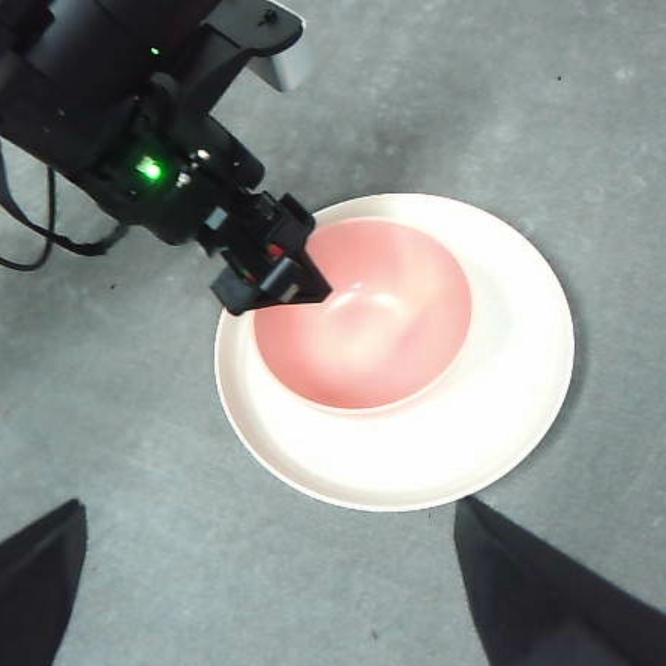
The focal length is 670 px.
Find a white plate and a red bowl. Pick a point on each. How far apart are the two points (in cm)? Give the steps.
White plate: at (429, 450), depth ≈ 37.5 cm
Red bowl: at (389, 329), depth ≈ 41.6 cm
Difference across the image ≈ 7.1 cm
Depth difference = 41.6 - 37.5 = 4.1 cm
Distance = √(difference across the image² + depth difference²) = √(7.1² + 4.1²) = 8.2 cm
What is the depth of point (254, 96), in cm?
53.1
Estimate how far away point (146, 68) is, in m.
0.257
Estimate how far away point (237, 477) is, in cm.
39.7
